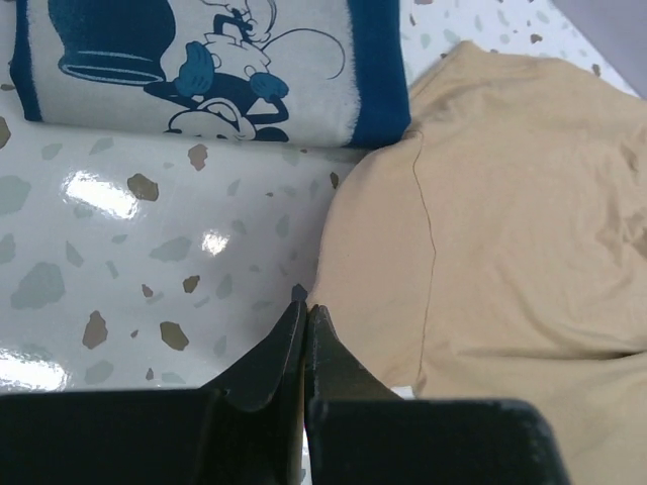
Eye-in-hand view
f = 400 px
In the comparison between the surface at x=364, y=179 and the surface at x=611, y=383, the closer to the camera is the surface at x=364, y=179.
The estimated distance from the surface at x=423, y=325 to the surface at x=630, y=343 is 0.286m.
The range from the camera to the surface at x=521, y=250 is 0.382m.
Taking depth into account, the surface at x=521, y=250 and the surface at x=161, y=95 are 0.336m apart.
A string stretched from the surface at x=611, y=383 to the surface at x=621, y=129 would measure 0.288m.
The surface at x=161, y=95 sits 0.213m from the camera.
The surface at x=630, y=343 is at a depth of 0.435m.
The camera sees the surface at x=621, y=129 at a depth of 0.455m.
